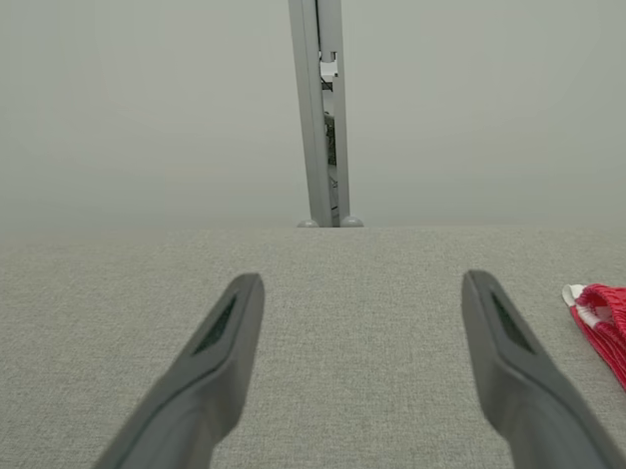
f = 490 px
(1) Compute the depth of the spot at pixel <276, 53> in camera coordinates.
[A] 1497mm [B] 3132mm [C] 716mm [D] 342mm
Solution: C
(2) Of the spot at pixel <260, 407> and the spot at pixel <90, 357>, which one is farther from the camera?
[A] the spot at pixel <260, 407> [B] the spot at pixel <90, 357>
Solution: B
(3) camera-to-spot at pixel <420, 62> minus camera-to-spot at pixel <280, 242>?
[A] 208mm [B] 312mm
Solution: A
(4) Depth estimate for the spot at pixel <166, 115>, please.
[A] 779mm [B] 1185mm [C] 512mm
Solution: A
